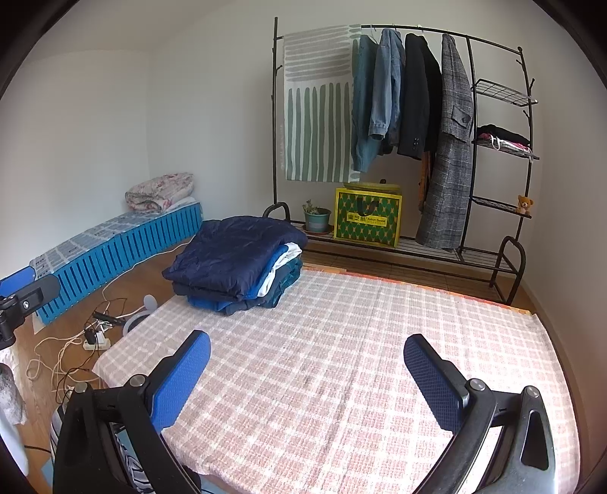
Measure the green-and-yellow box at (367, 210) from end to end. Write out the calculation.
True size ≈ 26.9 cm
Edges: (365, 244), (369, 190)
Size in pixels = √((369 − 365)² + (244 − 190)²) = 54 px
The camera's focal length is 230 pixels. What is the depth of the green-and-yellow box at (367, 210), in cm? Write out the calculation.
Depth = focal length × true size ÷ size in pixels = 230 × 26.9 ÷ 54 = 114.6 cm
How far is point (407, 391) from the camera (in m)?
0.345
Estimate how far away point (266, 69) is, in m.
1.305
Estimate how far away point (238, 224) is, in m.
0.726
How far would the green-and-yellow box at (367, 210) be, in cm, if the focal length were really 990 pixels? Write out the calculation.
Depth = focal length × true size ÷ size in pixels = 990 × 26.9 ÷ 54 = 493.2 cm
